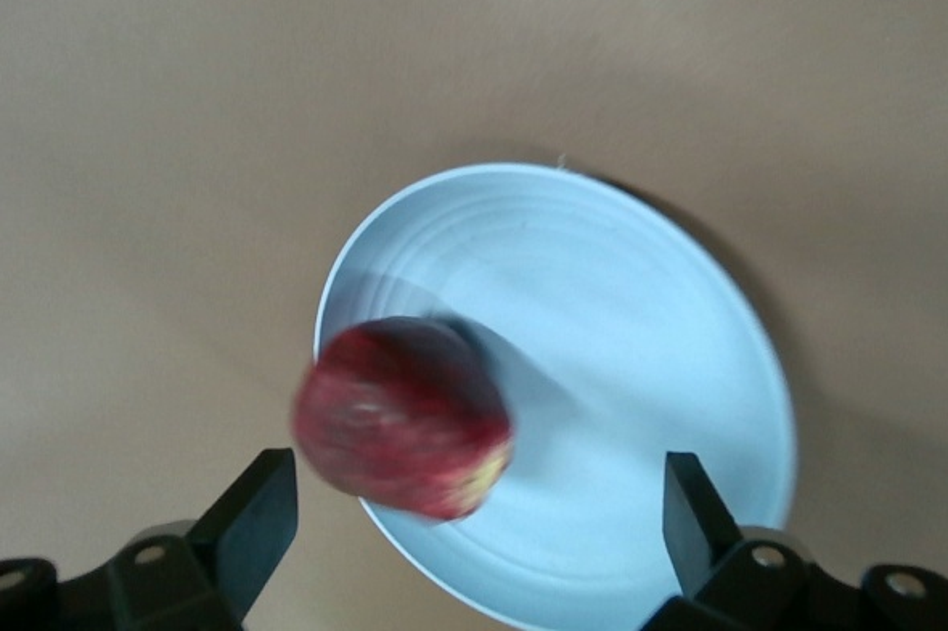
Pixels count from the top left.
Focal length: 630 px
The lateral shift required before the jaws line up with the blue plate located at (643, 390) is 5.8 centimeters to the right.
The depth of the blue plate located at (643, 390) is 23.8 centimeters.
